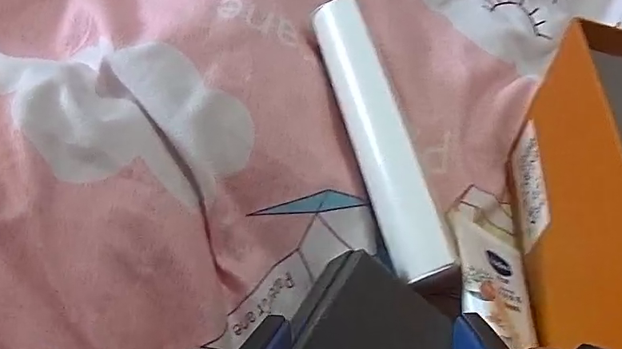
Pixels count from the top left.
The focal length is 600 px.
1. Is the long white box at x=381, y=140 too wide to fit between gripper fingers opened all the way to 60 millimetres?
no
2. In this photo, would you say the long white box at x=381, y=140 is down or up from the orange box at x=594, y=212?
up
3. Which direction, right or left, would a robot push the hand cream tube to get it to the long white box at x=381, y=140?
left
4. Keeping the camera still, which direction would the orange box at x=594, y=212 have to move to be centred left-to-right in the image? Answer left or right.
left
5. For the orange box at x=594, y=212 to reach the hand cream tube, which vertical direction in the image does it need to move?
down
